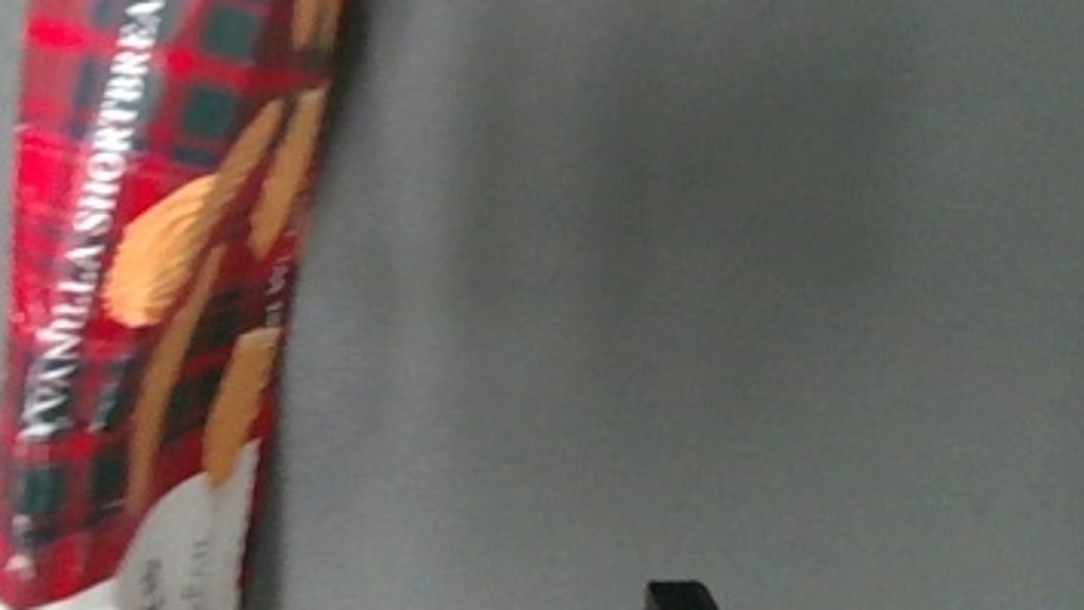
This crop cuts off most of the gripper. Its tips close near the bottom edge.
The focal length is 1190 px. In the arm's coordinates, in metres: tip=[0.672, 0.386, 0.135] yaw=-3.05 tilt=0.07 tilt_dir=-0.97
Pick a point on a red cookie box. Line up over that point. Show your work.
Red cookie box: at (151, 323)
Spot straight below the gripper: (343, 373)
Offset right in the image ≈ -0.025 m
Offset up in the image ≈ 0.032 m
Image right, in the arm's axes = (cos(yaw), sin(yaw)) = (cos(-3.05), sin(-3.05)) = (-0.996, -0.091)
Image up, in the arm's axes = (-sin(yaw), cos(yaw)) = (0.091, -0.996)
Move = offset right × image right + offset up × image up = -0.025 × (-0.996, -0.091) + 0.032 × (0.091, -0.996) = (0.028, -0.030) m
Target = tip + move = (0.672, 0.386) + (0.028, -0.030) = (0.700, 0.356) m
Length of the move = √(0.028² + (-0.030)²) = 0.041 m
Already lined up (within 0.02 m)? 0.041 ≥ 0.02, so no
